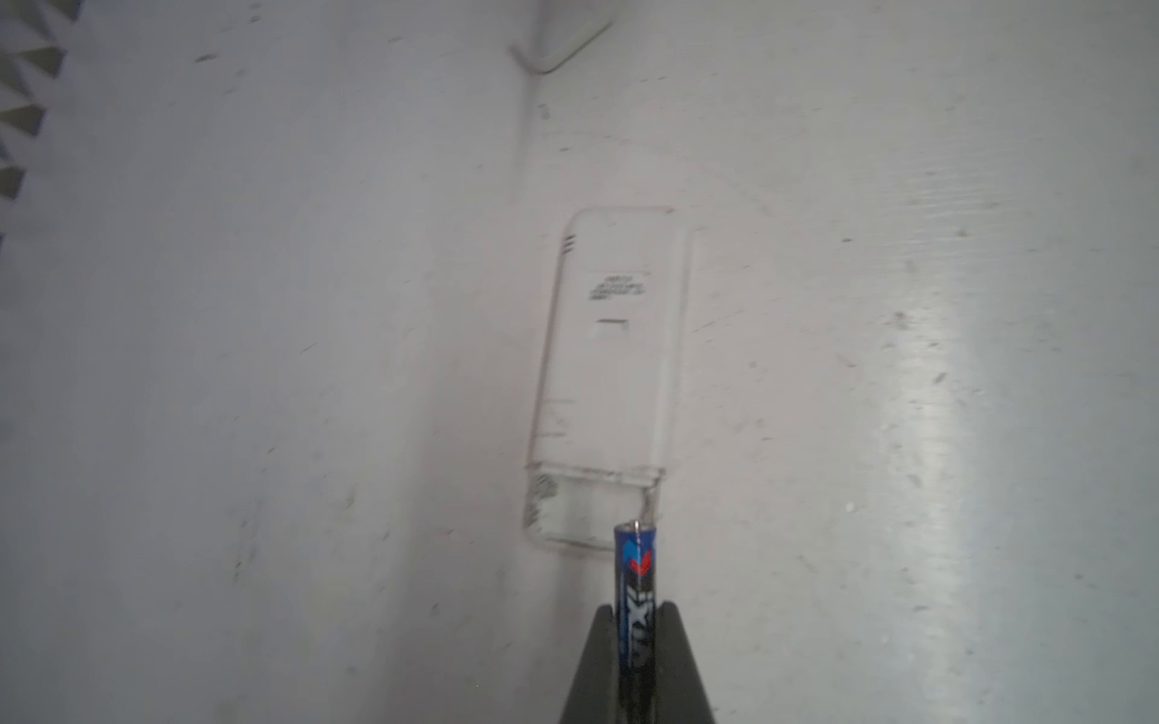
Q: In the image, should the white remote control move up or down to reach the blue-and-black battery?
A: down
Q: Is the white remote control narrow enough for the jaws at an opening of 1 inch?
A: no
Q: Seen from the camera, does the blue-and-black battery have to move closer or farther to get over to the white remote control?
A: farther
